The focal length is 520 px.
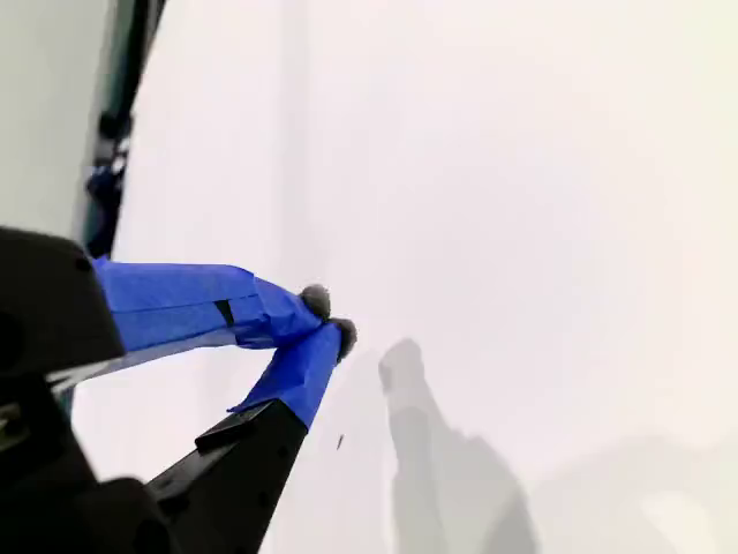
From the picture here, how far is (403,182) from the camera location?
0.486 feet

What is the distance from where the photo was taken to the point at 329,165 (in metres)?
0.18

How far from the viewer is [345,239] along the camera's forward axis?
0.17 m

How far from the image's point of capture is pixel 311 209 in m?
0.19

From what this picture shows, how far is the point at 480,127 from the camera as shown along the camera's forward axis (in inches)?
5.10

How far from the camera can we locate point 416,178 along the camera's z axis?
0.14 metres

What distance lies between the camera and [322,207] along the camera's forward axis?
18.1 centimetres

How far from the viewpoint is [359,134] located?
16.8 centimetres

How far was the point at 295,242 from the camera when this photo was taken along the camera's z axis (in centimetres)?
19.2

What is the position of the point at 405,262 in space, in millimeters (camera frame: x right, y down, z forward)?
(9, -4, 143)

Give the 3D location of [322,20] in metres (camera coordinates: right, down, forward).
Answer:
(-0.019, -0.097, 0.199)
